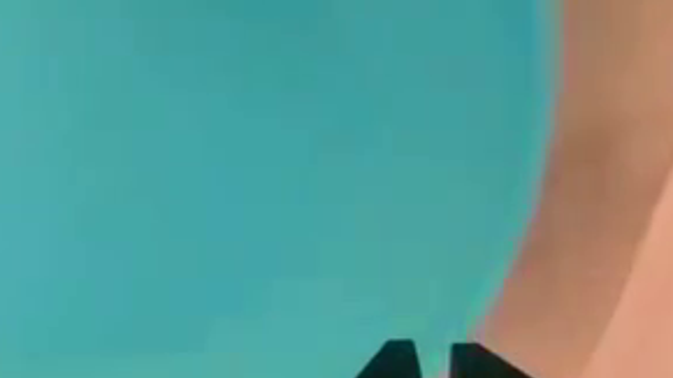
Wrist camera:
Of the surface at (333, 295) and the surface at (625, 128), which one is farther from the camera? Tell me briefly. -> The surface at (333, 295), I'd say.
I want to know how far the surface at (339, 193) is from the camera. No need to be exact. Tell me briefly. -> About 177 mm from the camera.
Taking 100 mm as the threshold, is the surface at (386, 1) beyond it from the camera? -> yep
